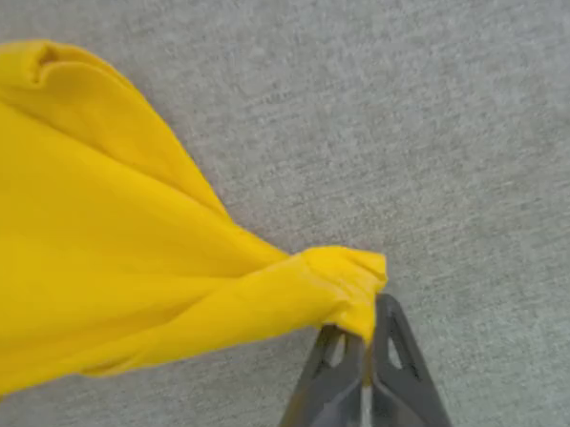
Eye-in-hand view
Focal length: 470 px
Find out if the spot at (246, 115) is farther than 20 cm from the camera
Yes or no?

no

How far into the scene is the spot at (152, 30), counting from the camera? Measure in centimeters.

about 12.3 cm

I want to know how far the spot at (371, 30) is from the camera. Measure in centimeters.

about 11.5 cm

Estimate how far from the lens the spot at (83, 233) is. Measure in centimeters.

about 12.5 cm

From where this photo was taken, how far away is the spot at (517, 154)? Measure in centimeters.

about 11.3 cm

